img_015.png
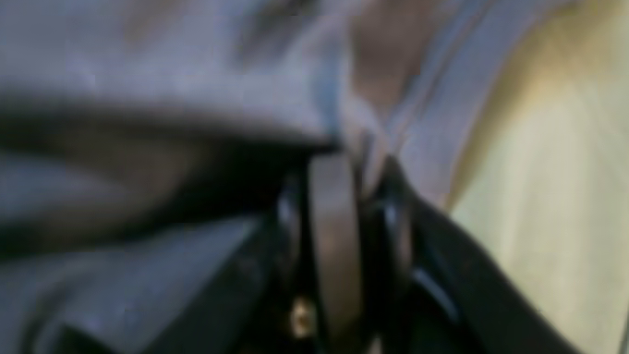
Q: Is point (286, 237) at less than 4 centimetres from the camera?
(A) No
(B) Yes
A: A
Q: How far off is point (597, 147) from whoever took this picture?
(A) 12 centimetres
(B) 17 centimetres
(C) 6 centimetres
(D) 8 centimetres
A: B
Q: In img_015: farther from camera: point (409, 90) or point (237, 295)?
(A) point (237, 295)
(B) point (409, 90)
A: B
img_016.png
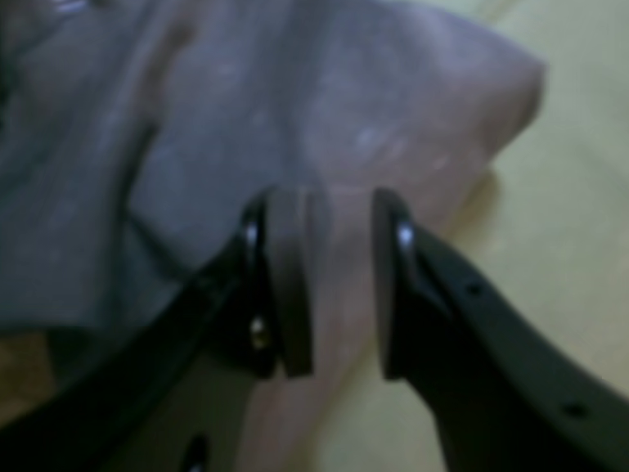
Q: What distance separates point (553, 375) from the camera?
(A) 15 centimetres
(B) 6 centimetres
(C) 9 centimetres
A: B
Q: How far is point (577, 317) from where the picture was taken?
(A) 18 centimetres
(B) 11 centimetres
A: A
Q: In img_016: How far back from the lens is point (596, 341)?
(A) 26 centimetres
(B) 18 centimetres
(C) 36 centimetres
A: B
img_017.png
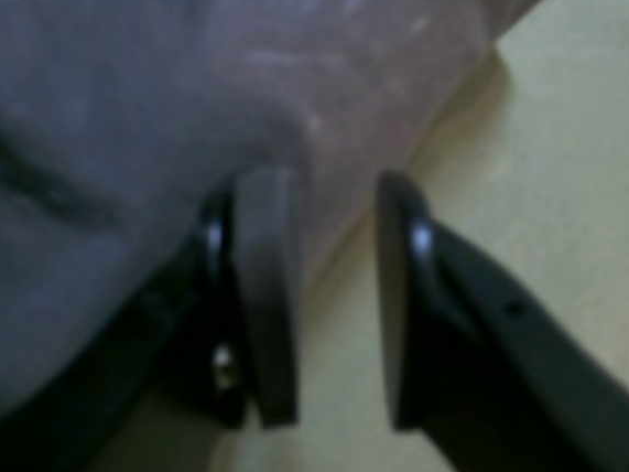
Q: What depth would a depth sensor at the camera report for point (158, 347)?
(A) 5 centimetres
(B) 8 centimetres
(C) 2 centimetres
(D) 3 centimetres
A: B
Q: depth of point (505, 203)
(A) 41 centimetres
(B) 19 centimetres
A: B
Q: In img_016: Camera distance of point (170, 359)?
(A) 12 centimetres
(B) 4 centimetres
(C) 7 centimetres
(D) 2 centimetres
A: C
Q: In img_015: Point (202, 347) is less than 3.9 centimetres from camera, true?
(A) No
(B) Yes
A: A
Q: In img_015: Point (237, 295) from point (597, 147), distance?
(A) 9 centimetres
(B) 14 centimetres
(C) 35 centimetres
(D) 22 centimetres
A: B
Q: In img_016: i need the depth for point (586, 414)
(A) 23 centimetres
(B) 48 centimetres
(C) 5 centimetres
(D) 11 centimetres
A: C
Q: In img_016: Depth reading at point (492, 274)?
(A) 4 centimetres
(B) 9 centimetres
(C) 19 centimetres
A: C
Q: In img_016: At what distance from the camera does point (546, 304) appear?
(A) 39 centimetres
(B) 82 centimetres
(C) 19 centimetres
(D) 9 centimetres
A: C
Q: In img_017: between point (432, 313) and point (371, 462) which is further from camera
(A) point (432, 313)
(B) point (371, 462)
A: B
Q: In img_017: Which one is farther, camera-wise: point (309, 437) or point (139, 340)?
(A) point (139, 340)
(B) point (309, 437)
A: B
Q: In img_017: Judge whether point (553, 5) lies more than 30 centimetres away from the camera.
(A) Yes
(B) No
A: B
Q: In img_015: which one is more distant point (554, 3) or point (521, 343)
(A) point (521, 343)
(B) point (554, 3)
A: B
